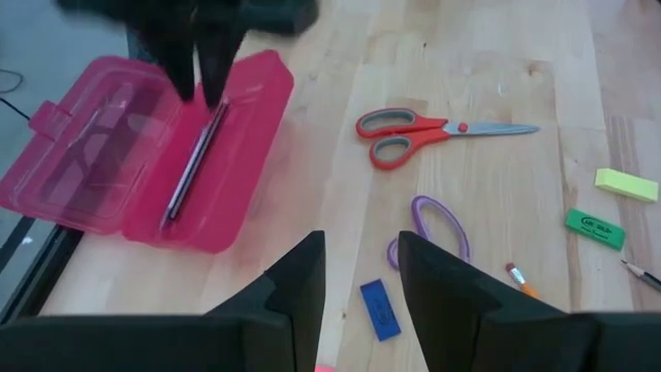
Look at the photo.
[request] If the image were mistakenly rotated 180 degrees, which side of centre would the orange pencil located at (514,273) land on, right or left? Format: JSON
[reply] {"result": "left"}
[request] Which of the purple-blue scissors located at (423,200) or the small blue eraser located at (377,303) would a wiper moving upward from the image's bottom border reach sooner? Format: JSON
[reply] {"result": "the small blue eraser"}
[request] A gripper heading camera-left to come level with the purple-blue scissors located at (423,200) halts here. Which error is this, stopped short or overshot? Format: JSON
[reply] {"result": "overshot"}
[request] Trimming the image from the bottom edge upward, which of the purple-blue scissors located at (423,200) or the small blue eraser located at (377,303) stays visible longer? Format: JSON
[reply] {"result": "the purple-blue scissors"}
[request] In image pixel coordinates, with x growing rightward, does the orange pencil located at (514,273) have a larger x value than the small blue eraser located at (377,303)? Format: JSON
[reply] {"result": "yes"}
